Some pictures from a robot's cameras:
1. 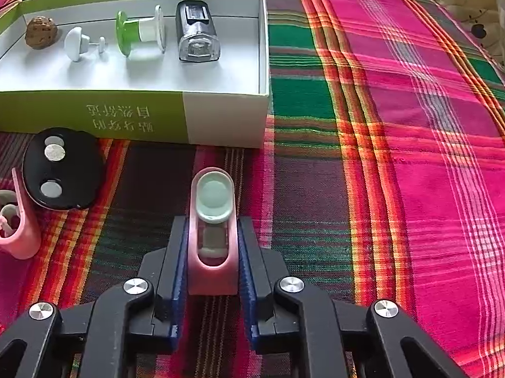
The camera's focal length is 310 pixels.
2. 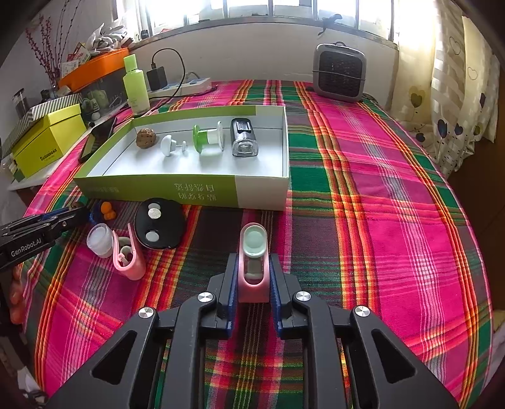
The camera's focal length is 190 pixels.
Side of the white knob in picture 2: left.
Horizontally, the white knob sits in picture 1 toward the left.
